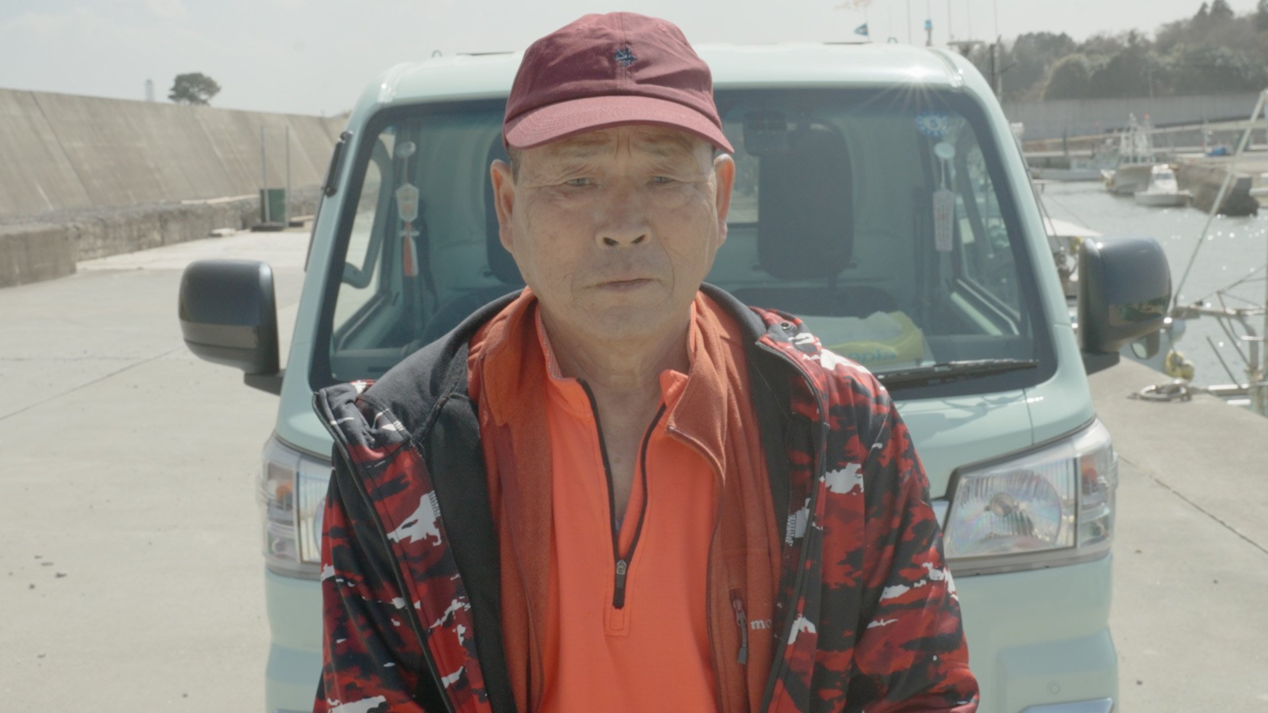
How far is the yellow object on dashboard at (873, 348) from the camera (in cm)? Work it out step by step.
Endpoints: (829, 346), (925, 338)
Real size ≈ 24.0 cm
Apparent size = √((925 − 829)² + (346 − 338)²) = 96 px
Focal length ≈ 1300 px
Depth = focal length × real size ÷ apparent size = 1300 × 24.0 ÷ 96 = 325.0 cm
